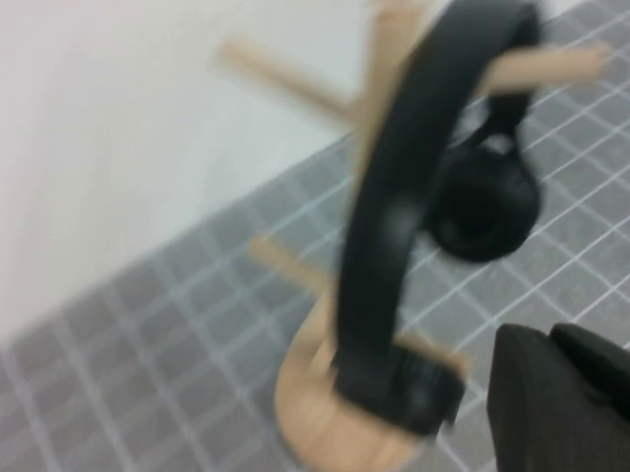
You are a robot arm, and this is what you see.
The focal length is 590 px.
What's the distance from my viewpoint to the point at <138, 129> in centimetres? Return JSON. Answer: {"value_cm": 45.9}
need distance the point at <496, 419> to the point at <613, 289>
(Unit: centimetres) Return JSON. Answer: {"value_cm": 41.3}
Order the point at <496, 419> and the point at <256, 157> by distance to the camera: which is closest? Return JSON. Answer: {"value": "point at <496, 419>"}
Need to know if the point at <613, 289> is further from the camera than the point at <523, 373>. Return JSON. Answer: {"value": true}
Please report the distance between the lens and the point at <79, 204>. (Unit: centimetres) Return JSON. Answer: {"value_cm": 47.5}
How far off is the point at <205, 215> from the point at <79, 204> in centimetres? Return JSON. Answer: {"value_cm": 12.6}
Range to the point at <205, 215> in centimetres? Return JSON. Answer: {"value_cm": 57.1}
